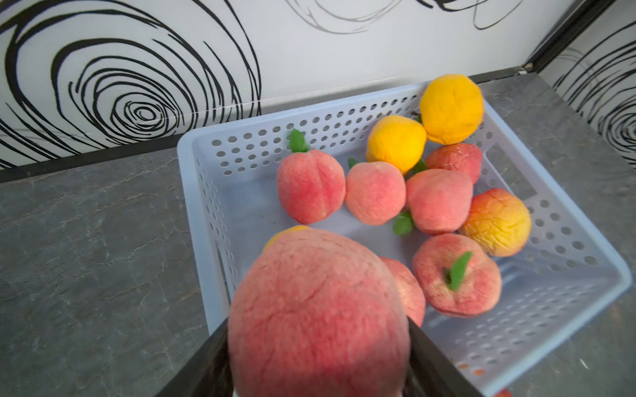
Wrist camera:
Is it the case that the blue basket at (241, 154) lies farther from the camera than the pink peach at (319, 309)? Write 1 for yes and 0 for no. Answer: 1
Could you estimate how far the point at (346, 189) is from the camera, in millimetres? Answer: Roughly 240 mm.
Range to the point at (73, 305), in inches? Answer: Roughly 8.0 in from the viewpoint.
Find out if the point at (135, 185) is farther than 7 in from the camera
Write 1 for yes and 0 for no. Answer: 1
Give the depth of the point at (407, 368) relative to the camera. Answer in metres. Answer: About 0.074 m from the camera.
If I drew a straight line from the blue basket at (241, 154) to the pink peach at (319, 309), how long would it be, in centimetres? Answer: Approximately 20.2 cm.
